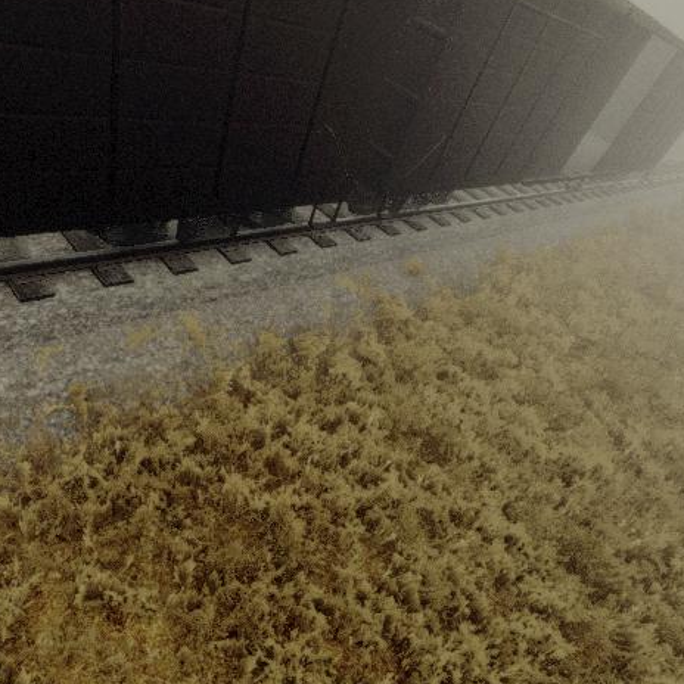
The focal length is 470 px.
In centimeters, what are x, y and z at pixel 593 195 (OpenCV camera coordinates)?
(969, -562, 2001)

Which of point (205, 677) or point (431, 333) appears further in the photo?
point (431, 333)

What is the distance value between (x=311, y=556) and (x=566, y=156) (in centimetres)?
1310

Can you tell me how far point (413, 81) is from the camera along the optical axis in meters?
7.83

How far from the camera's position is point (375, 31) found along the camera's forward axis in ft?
20.5

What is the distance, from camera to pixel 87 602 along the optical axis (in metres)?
3.65

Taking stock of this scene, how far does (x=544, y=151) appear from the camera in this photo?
488 inches

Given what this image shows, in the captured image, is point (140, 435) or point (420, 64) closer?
point (140, 435)

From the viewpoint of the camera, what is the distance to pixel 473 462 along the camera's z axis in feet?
20.3

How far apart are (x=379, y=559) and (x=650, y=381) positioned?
8.06m

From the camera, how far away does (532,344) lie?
985 cm

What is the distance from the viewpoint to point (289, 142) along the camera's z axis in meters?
6.36

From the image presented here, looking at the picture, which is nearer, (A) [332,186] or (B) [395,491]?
(B) [395,491]

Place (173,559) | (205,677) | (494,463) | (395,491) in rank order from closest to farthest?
(205,677), (173,559), (395,491), (494,463)

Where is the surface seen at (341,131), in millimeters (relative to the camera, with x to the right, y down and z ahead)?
(-51, -2920, 6929)

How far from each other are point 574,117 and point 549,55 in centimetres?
314

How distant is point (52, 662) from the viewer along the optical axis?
345cm

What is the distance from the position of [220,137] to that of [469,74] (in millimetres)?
4749

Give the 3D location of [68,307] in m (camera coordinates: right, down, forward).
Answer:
(-3.42, -0.42, 5.63)

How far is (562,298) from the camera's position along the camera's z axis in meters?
12.0

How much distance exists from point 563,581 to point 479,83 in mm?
7747

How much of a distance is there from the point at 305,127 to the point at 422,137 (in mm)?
2784

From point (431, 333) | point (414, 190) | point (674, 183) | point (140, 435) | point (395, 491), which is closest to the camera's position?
point (140, 435)
